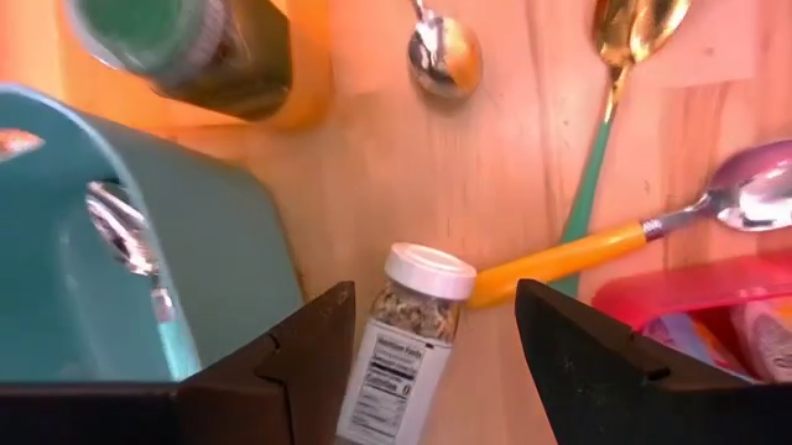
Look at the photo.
Q1. In 'from the camera, the silver spoon near column 443, row 48 is on the ___ of the gold spoon near column 636, row 24', which option is incorrect, left or right?
[1] right [2] left
A1. 1

Q2. Right or left: which direction should I push the gold spoon near column 636, row 24 to close its gap with the photo's centre line?
[1] left [2] right
A2. 1

Q3. In a left-right flipped copy of this picture, which side would the thin metal utensil near column 746, row 198 be on relative to the silver spoon near column 443, row 48, right or left?
[1] right [2] left
A3. 2

Q4. If the arm must approach the spice jar near column 413, row 317 from the side without crossing over the thin metal utensil near column 746, row 198 in the image, should it come from the right or left?
[1] right [2] left
A4. 2

